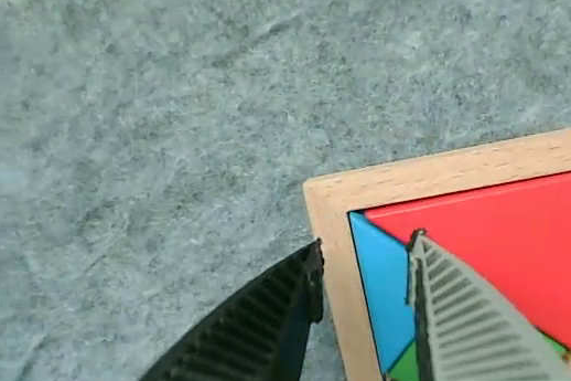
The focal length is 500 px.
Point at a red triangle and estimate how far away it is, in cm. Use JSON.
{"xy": [564, 241], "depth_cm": 12.8}
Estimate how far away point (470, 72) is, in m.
0.13
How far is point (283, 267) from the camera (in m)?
0.12
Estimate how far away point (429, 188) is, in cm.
12.9
